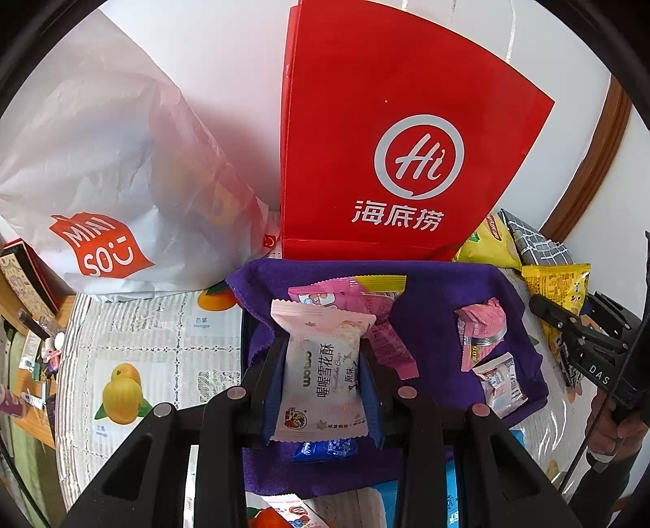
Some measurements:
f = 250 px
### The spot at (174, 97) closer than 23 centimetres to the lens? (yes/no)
Yes

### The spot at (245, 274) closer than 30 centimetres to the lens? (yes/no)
Yes

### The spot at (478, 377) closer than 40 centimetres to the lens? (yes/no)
Yes

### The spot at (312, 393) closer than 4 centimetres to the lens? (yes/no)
No

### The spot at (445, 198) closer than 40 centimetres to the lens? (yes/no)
Yes

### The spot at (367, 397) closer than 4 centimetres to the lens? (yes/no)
No

